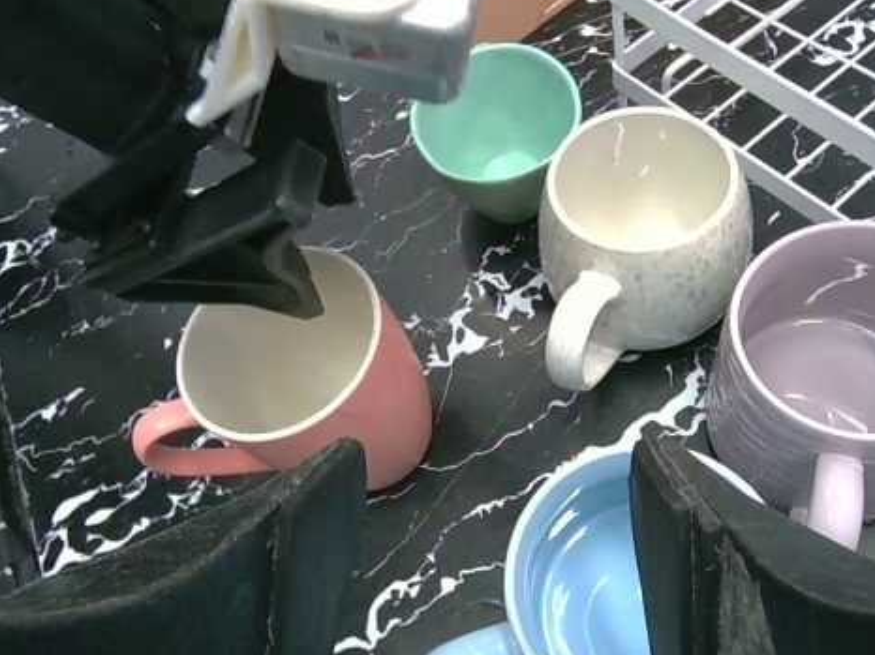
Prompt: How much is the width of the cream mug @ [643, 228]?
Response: 0.088 m

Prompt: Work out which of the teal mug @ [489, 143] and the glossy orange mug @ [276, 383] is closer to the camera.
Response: the glossy orange mug

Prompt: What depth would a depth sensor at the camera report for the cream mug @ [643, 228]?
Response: 0.339 m

